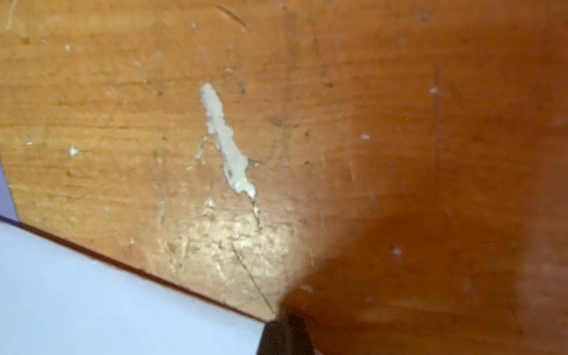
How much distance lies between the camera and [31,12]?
0.302 feet

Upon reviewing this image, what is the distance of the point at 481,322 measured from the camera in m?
0.084

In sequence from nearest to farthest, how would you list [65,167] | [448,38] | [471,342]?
[448,38] < [471,342] < [65,167]

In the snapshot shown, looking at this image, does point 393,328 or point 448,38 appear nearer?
point 448,38

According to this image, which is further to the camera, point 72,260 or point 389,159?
point 72,260

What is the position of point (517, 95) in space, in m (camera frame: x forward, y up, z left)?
(0.066, 0.015, -0.043)

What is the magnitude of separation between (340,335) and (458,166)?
0.166 ft

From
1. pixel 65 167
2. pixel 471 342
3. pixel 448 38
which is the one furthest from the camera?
pixel 65 167

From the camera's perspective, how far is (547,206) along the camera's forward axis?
71 mm

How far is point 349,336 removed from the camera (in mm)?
97

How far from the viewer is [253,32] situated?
76 millimetres

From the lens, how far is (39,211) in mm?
117

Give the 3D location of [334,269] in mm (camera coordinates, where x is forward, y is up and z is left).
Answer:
(91, -20, -12)

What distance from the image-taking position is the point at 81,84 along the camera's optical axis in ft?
0.312

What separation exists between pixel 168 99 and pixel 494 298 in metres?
0.085

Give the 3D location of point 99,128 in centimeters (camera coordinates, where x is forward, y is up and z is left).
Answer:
(9.8, 1.3, 5.1)

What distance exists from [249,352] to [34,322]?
85 millimetres

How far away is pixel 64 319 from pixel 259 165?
0.312ft

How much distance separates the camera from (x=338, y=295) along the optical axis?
0.093 metres

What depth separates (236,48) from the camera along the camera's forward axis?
0.079m

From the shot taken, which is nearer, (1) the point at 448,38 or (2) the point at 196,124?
(1) the point at 448,38

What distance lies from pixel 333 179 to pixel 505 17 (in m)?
0.044
